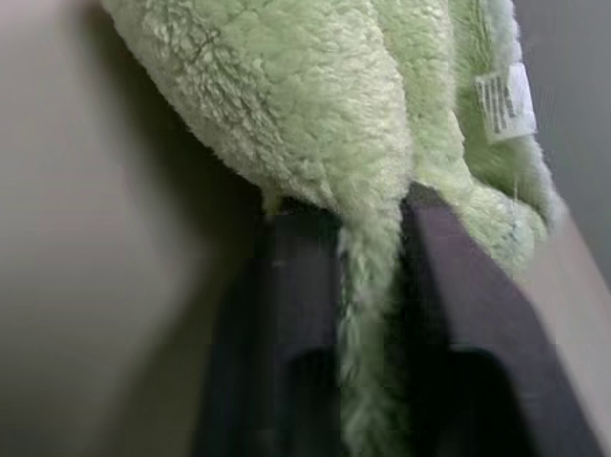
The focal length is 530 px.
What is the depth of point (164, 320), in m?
0.100
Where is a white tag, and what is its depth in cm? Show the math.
Position in the image: (504, 101)
Endpoints: (499, 72), (513, 137)
Size in the image = √((513 - 499)² + (137 - 72)²) = 66 px
Actual size ≈ 1.7 cm
Depth = focal length × actual size / size in the image = 530 × 1.7 / 66 = 13.7 cm
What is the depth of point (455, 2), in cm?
13.6
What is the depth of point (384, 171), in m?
0.078
